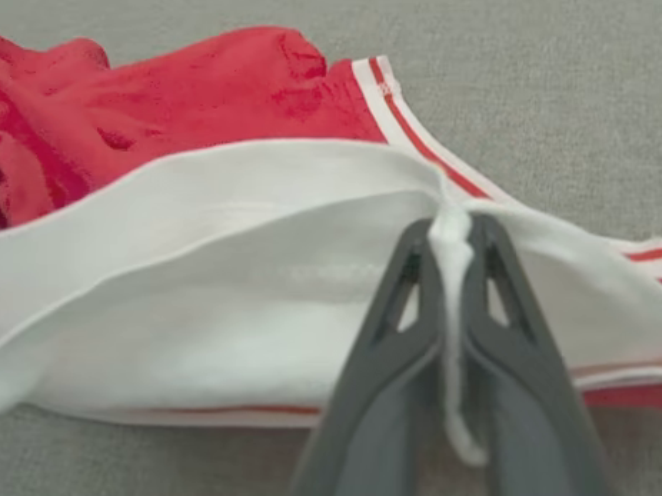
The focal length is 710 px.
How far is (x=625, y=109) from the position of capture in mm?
255

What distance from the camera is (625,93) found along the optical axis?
0.861 feet

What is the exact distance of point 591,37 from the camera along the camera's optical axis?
30.0 centimetres

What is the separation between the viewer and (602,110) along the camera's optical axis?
0.842 feet

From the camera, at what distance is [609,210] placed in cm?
21.9

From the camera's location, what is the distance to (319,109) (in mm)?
277

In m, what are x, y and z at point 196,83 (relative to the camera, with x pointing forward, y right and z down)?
(0.275, -0.051, -0.063)

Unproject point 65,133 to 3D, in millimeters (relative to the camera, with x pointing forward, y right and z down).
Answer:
(219, -78, -34)

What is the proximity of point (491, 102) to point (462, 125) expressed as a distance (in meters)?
0.018

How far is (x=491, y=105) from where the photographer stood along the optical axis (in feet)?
0.898

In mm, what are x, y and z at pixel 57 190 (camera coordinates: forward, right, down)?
(213, -78, -17)

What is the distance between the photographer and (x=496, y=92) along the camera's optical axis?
281 millimetres

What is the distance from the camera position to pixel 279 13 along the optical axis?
1.250 ft
